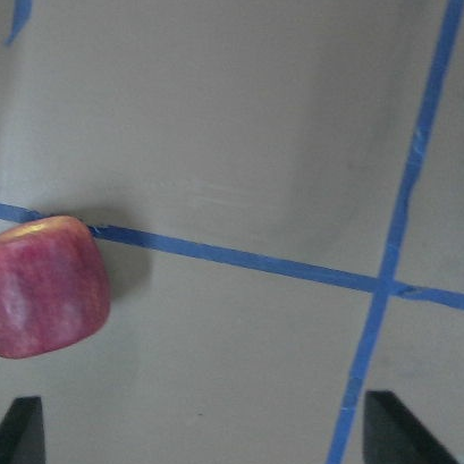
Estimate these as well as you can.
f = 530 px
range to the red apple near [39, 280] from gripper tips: 14.7 cm
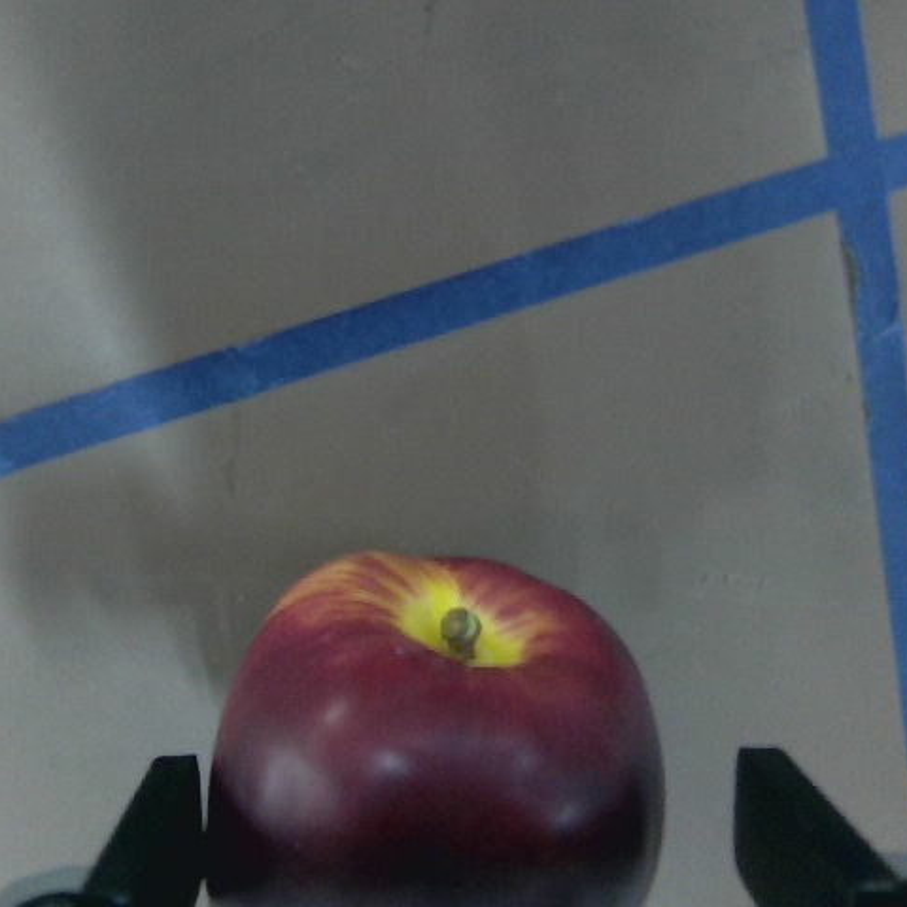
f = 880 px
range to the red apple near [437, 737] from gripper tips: 4.2 cm
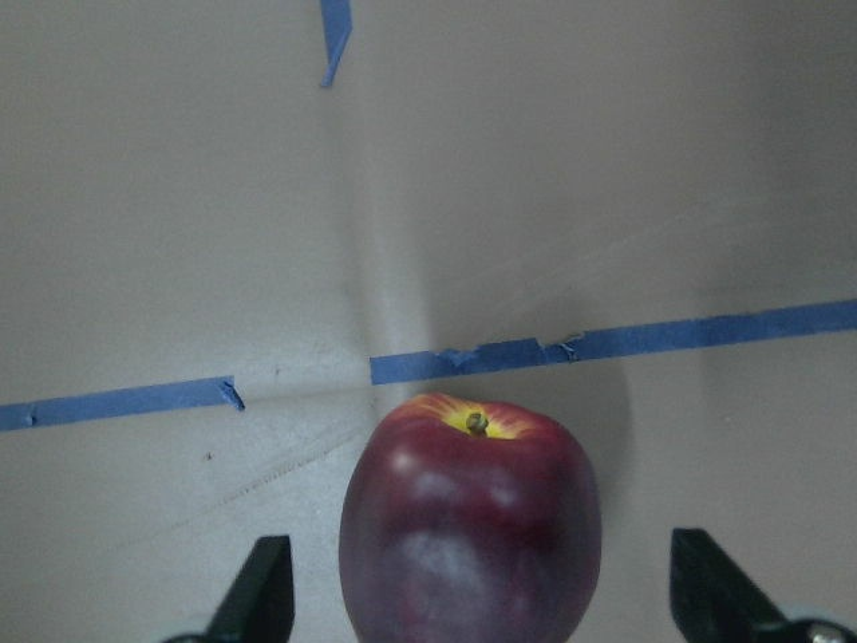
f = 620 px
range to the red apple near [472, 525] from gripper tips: 0.5 cm
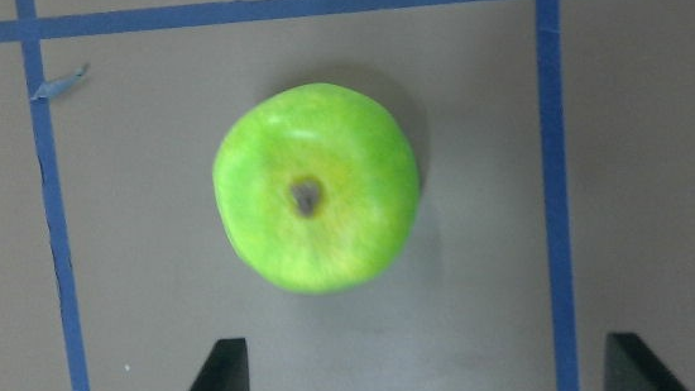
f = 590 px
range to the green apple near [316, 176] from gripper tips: 7.9 cm
